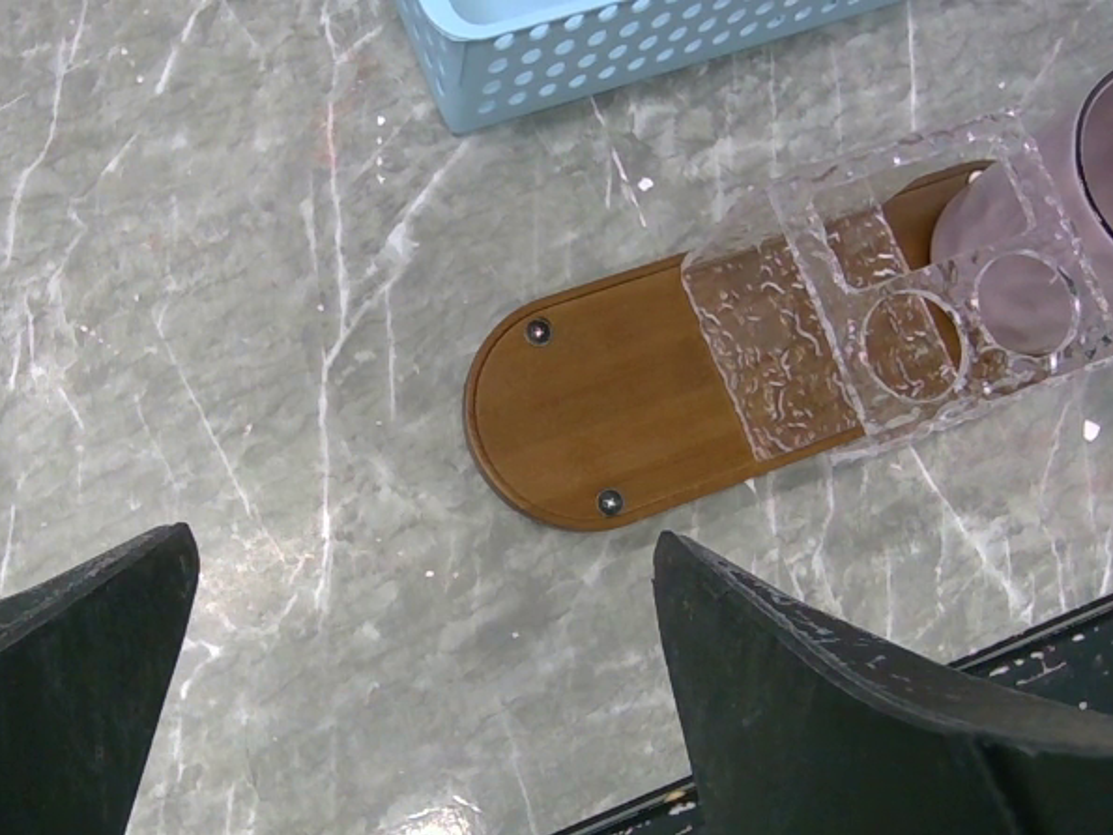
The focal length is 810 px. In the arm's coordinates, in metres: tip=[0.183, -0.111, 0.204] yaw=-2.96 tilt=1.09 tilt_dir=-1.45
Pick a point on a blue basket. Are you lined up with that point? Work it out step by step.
Blue basket: at (513, 55)
Spot straight below the gripper: (385, 587)
Offset right in the image ≈ 0.043 m
Offset up in the image ≈ 0.206 m
Image right, in the arm's axes = (cos(yaw), sin(yaw)) = (cos(-2.96), sin(-2.96)) = (-0.984, -0.181)
Image up, in the arm's axes = (-sin(yaw), cos(yaw)) = (0.181, -0.984)
Move = offset right × image right + offset up × image up = 0.043 × (-0.984, -0.181) + 0.206 × (0.181, -0.984) = (-0.005, -0.210) m
New position = tip + move = (0.183, -0.111) + (-0.005, -0.210) = (0.178, -0.321) m
Distance to move = √((-0.005)² + (-0.210)²) = 0.210 m
Lined up (within 0.02 m)? 0.210 ≥ 0.02, so no
